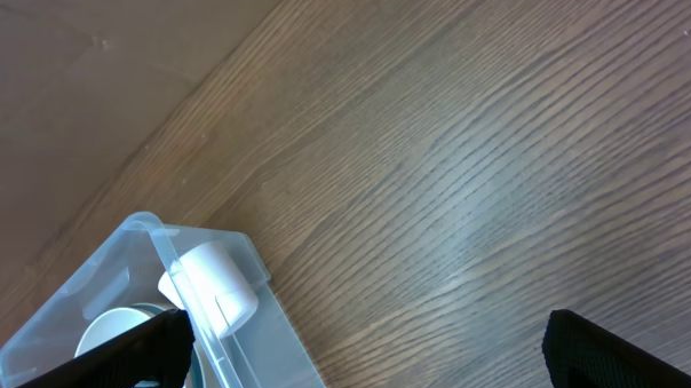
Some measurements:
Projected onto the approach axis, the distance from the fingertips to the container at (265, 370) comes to 18.0cm.
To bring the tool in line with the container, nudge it left.
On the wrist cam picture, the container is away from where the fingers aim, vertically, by 22.8cm down.
